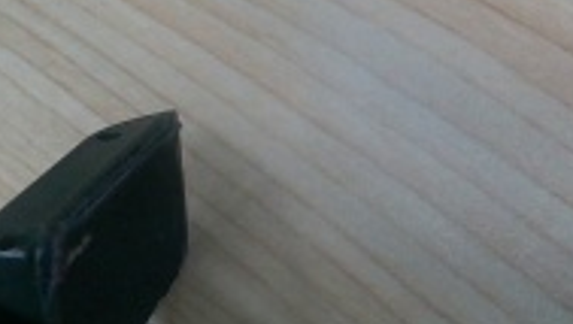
The surface at column 483, row 158 lies at roughly 11 cm from the camera.
From the lens, the surface at column 486, row 143 is about 11 cm away.
In camera coordinates, the surface at column 250, row 271 has a depth of 10 cm.
The distance between the lens and the surface at column 286, row 65 is 12 cm.
The surface at column 74, row 40 appears at a camera distance of 13 cm.
The camera sees the surface at column 410, row 255 at a depth of 10 cm.
